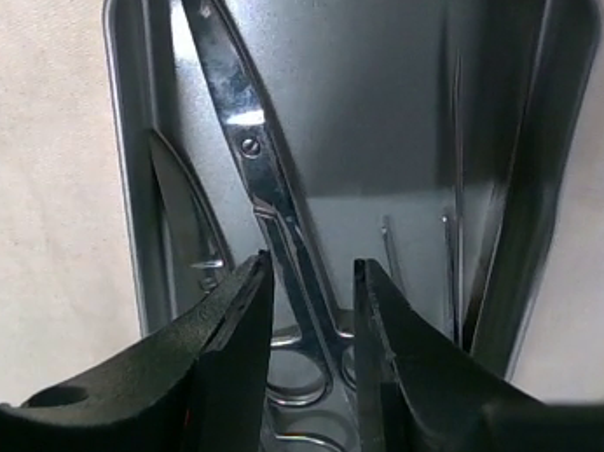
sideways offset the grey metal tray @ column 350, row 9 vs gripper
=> 0.008 m right
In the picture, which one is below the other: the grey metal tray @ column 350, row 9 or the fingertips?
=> the fingertips
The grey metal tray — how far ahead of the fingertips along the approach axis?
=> 0.040 m
